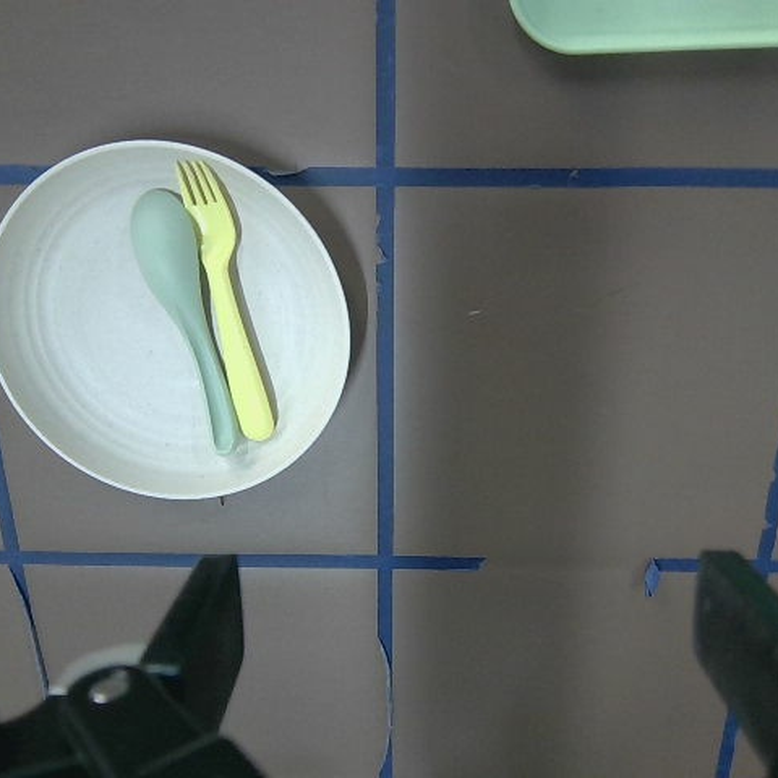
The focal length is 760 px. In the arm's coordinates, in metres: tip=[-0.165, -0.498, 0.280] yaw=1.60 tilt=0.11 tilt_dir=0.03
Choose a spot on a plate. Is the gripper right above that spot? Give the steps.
Plate: pixel (94, 365)
Going straight down, the gripper lands at: (442, 299)
Gap right in the image ≈ -0.202 m
Gap up in the image ≈ -0.034 m
Image right, in the arm's axes = (cos(yaw), sin(yaw)) = (cos(1.60), sin(1.60)) = (-0.029, 1.000)
Image up, in the arm's axes = (-sin(yaw), cos(yaw)) = (-1.000, -0.029)
Move = gap right × image right + gap up × image up = -0.202 × (-0.029, 1.000) + (-0.034) × (-1.000, -0.029) = (0.040, -0.201) m
Goal = tip + move = (-0.165, -0.498) + (0.040, -0.201) = (-0.125, -0.699) m
Length of the move = √(0.040² + (-0.201)²) = 0.205 m
Lined up (within 0.02 m)? 0.205 ≥ 0.02, so no
